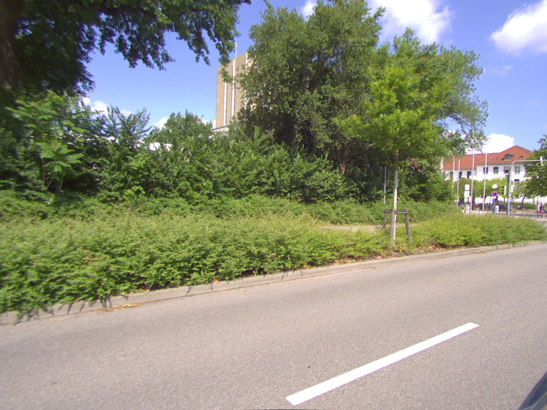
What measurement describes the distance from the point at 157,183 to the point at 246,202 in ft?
11.1

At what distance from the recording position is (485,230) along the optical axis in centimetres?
1121

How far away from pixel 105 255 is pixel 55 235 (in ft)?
2.76

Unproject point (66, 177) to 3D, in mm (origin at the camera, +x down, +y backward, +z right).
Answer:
(-807, -10725, -6346)

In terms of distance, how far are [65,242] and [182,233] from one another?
167 centimetres

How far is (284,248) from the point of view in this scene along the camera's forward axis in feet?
21.1

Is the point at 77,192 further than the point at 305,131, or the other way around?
the point at 305,131

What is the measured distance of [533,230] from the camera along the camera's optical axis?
13.3 meters

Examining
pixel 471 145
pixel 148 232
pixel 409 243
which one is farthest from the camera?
pixel 471 145

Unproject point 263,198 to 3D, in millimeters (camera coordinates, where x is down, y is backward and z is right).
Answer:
(-249, -13913, -379)

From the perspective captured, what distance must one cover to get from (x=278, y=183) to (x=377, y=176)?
24.8 feet

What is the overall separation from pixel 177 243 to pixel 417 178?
70.3ft

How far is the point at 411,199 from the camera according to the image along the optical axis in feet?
68.1

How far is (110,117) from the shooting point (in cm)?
1251

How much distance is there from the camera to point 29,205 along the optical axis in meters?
9.51

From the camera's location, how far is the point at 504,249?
10909 mm

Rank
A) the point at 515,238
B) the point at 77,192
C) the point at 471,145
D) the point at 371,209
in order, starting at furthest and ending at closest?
the point at 471,145 > the point at 371,209 > the point at 515,238 > the point at 77,192

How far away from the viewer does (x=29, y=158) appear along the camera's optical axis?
33.8ft

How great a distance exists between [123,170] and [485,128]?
2971 centimetres

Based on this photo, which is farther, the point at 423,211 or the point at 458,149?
the point at 458,149

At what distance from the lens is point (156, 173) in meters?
11.8

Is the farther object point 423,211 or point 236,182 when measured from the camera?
point 423,211

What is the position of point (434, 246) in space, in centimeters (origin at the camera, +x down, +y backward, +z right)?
(120, -994, 479)
